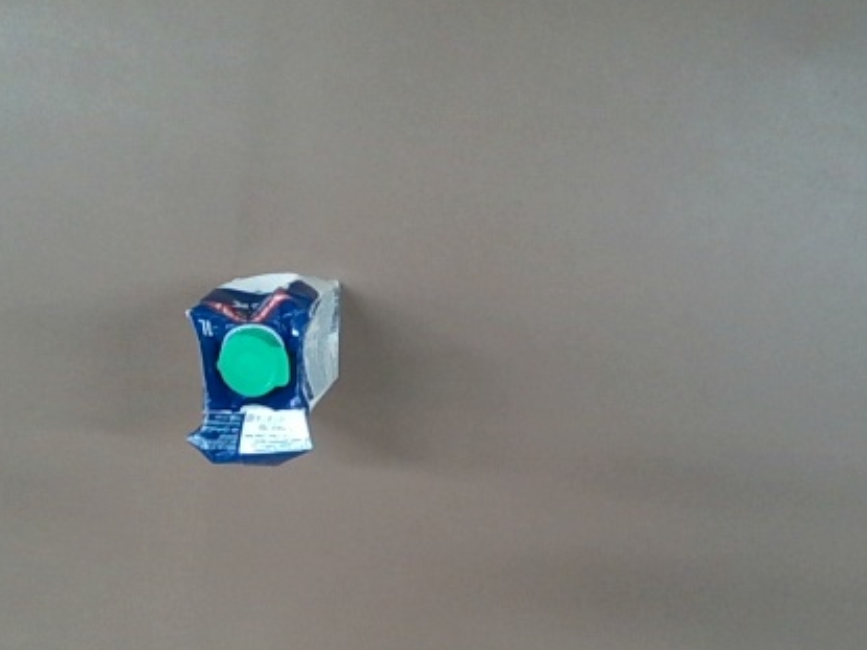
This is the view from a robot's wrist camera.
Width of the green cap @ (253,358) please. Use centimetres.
3.3 centimetres
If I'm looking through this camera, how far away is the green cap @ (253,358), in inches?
15.1 inches
